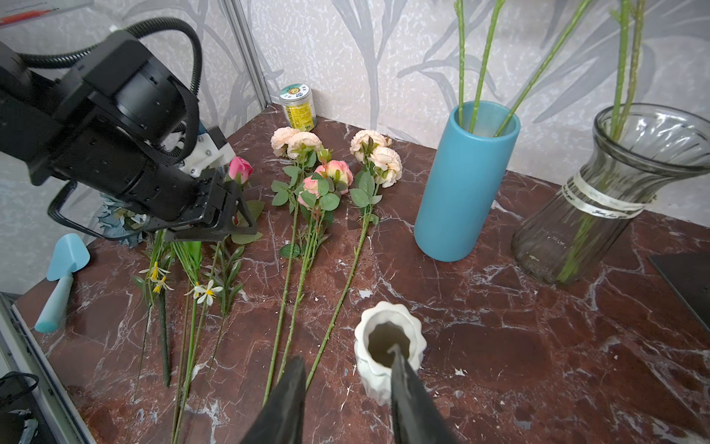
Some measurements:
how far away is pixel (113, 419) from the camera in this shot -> 33.1 cm
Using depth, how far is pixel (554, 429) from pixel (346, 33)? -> 70.6 cm
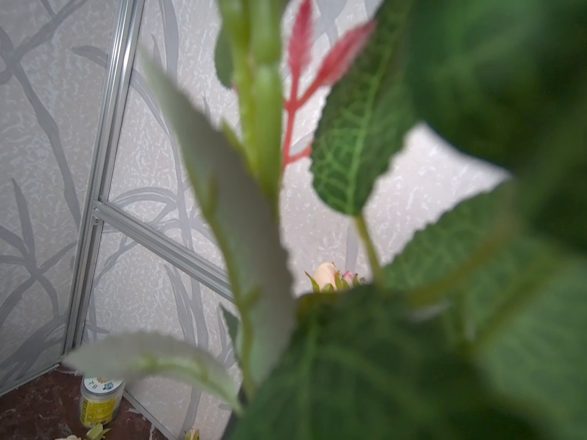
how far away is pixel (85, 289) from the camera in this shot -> 60.1 cm
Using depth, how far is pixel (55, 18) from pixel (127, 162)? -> 25.4 cm
